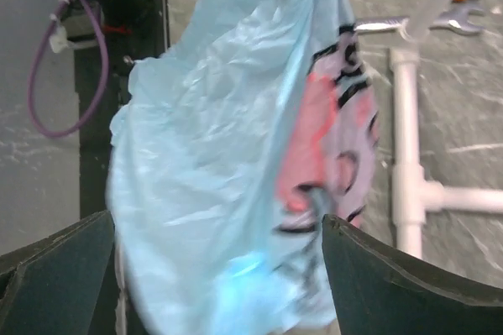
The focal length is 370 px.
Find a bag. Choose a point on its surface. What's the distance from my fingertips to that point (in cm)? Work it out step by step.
Where the fingertips would meet: at (214, 221), depth ≈ 14.9 cm
Bag: at (244, 137), depth ≈ 18.3 cm
Forward = object depth - fingertip depth = 18.3 - 14.9 = 3.4 cm
Right of the fingertips ≈ 1.4 cm
Down from the fingertips ≈ -3.8 cm
Straight-line distance = sqrt(forward^2 + right^2 + down^2) = sqrt(3.4^2 + 1.4^2 + (-3.8)^2) = 5.3 cm
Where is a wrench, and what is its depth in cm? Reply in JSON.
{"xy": [453, 21], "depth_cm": 46.8}
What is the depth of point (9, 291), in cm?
8.1
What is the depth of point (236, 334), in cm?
18.9
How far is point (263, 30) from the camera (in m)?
0.178
